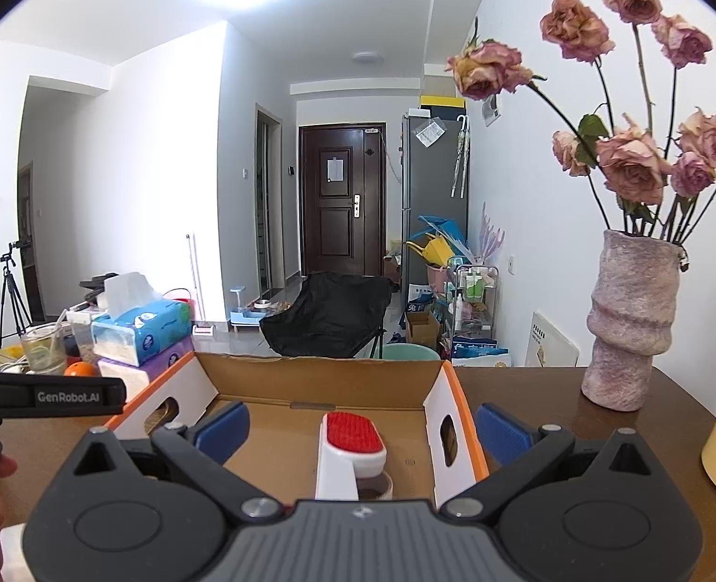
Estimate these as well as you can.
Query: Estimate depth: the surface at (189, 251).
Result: 2.63m
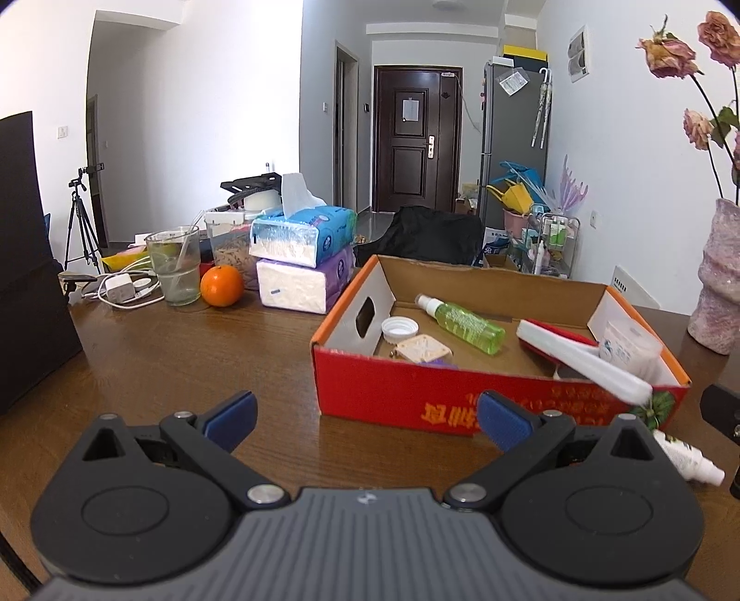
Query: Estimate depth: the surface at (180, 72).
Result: 2.34m
